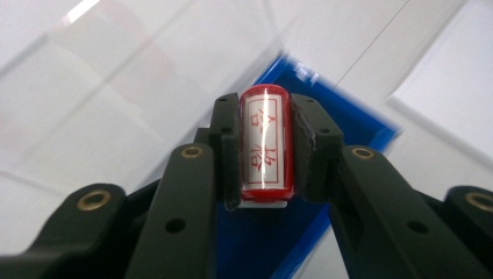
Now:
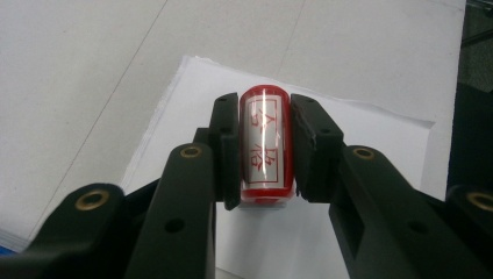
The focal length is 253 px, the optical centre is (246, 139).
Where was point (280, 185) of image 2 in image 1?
moved
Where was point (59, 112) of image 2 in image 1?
[353, 15]
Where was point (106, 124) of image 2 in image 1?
[392, 33]
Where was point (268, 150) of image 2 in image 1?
moved
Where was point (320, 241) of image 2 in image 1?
out of view
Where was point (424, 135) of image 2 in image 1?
out of view
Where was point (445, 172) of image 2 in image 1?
out of view
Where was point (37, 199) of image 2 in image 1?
[334, 71]
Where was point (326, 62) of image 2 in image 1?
out of view
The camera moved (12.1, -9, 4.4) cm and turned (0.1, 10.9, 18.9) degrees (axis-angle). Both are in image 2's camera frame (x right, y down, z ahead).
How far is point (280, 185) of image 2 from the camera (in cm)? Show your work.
In image 1: it moved, so can't triangulate
Depth ≈ 9.8 cm
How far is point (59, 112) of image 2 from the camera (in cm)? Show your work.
In image 1: (353, 15)
Lens distortion: small
Without the rotation = (353, 15) rotated by (-0.1, -10.9, -18.9) degrees = (258, 2)
Shift in x = 258 - 59 = 199 px
Pixels from centre = 258 - 246 = 12 px
Depth = (focal length × move right - pixels from centre × move ahead) / shift = (253 × 12.1 - 12 × 4.4) / 199 = (3061.3 - 52.8) / 199 = 3008.5 / 199 = 15.1 cm
